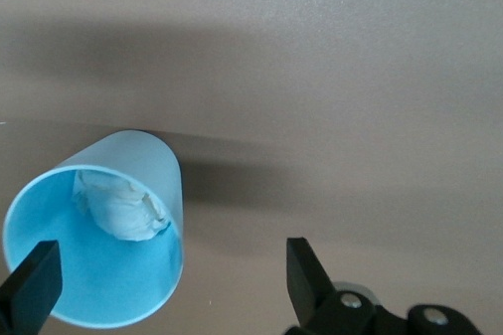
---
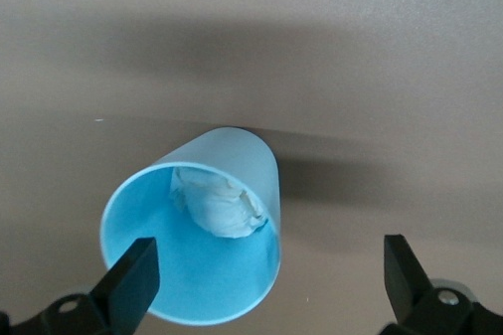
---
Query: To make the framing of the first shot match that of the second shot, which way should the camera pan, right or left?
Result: left
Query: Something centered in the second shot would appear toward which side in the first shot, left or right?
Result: left
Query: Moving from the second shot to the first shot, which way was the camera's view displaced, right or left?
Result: right
